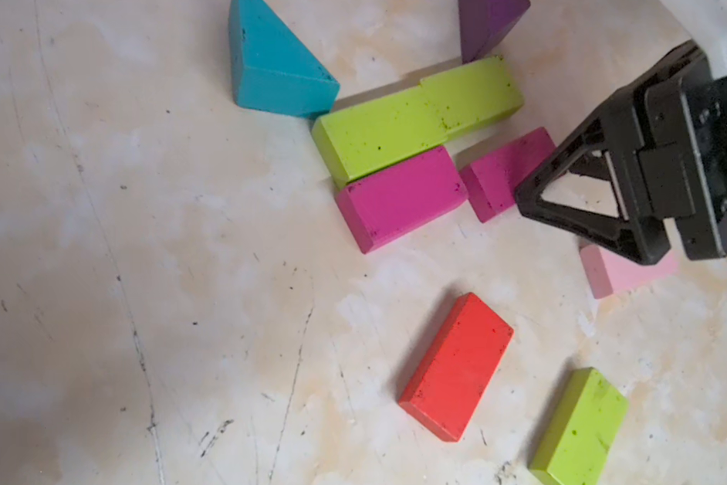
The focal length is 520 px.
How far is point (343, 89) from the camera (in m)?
0.257
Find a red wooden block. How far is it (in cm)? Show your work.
Pixel: (449, 380)
Opposite edges: (425, 425), (491, 310)
Apparent size = sqrt((491 - 425)^2 + (425 - 310)^2) = 133 px
True size ≈ 6.1 cm
Depth = focal length * true size / apparent size = 520 * 6.1 / 133 = 23.8 cm
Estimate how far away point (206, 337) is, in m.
0.208
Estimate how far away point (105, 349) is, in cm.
19.2
